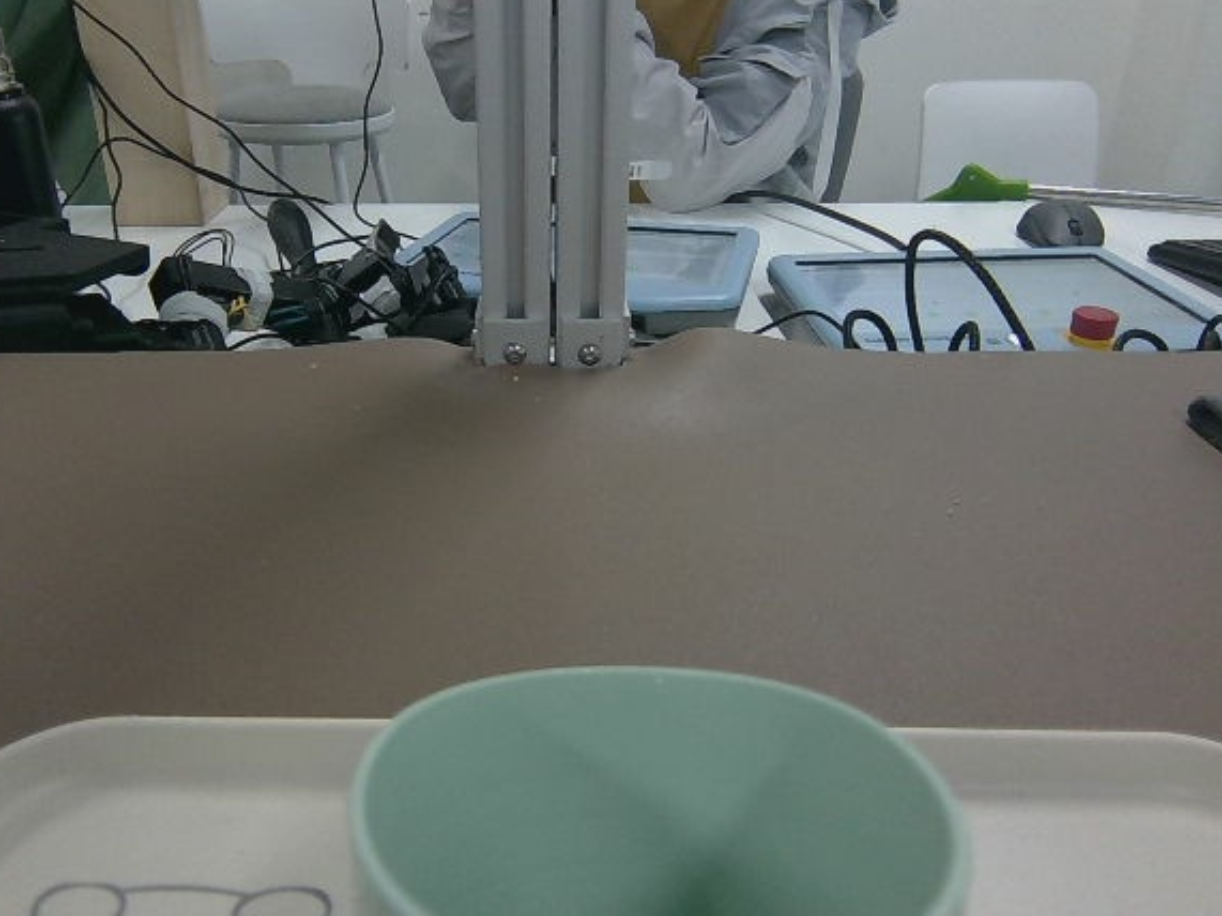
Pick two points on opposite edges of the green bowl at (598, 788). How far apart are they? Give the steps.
Real size ≈ 9.5 cm
Edges: (354, 791), (949, 791)
Size in the image = 949 − 354 = 595 px
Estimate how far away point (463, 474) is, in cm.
36.8
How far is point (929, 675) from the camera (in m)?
0.271
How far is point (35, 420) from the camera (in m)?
0.405
